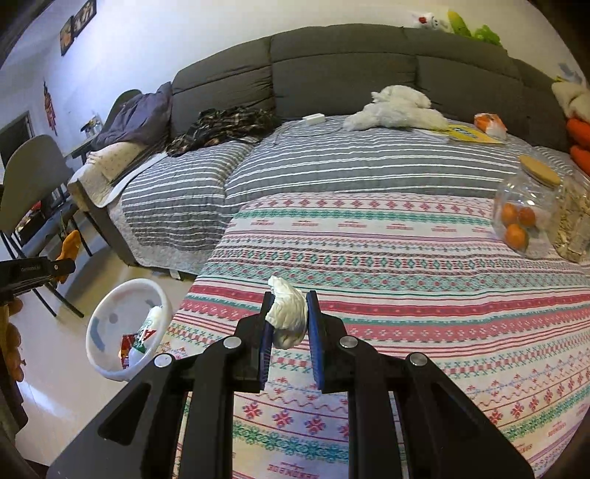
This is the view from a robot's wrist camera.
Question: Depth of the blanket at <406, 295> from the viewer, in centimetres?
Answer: From where the picture was taken, the blanket at <406, 295> is about 21.9 cm away.

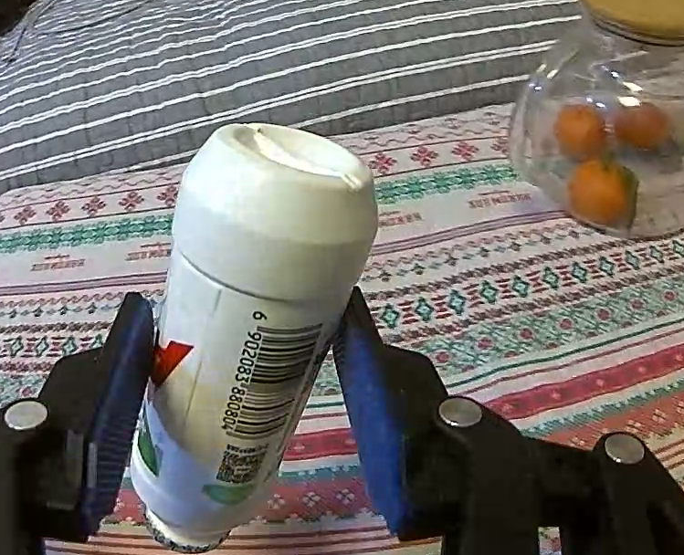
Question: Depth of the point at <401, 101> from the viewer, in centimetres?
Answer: From where the picture was taken, the point at <401, 101> is about 39.2 cm away.

